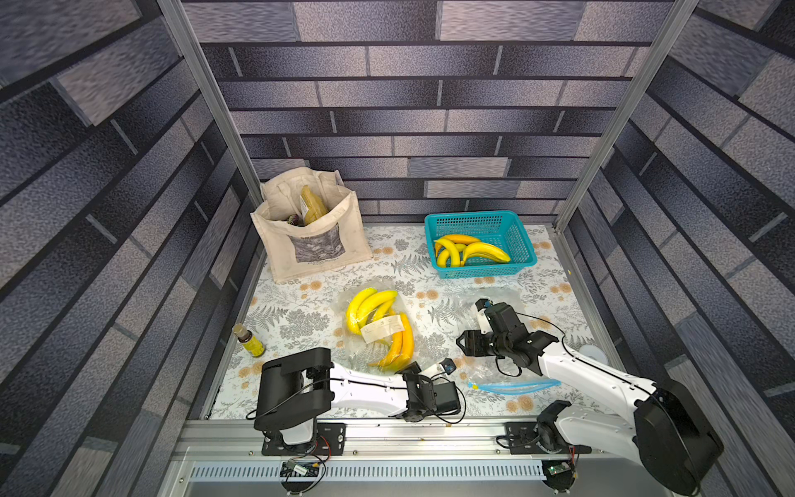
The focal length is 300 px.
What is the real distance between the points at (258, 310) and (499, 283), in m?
0.824
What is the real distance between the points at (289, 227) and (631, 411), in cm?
82.2
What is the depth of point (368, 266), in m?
1.102
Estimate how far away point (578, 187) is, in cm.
110.4
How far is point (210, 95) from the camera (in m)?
0.842
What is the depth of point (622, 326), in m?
0.919
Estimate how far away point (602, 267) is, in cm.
101.6
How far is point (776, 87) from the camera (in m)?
0.536
